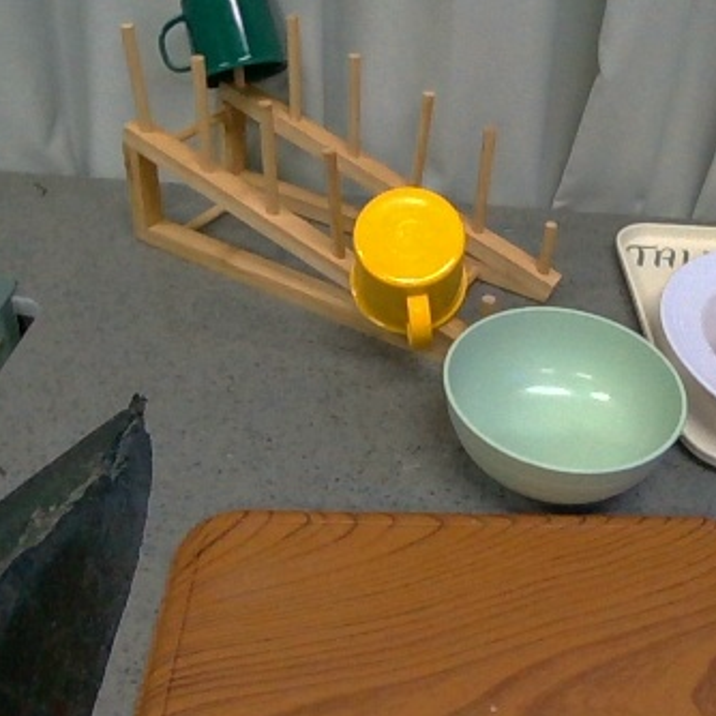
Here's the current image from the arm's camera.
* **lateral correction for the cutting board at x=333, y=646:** left
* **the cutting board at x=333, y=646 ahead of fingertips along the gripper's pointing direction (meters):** 0.175
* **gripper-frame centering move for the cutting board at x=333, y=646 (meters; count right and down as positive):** (-0.050, 0.269)
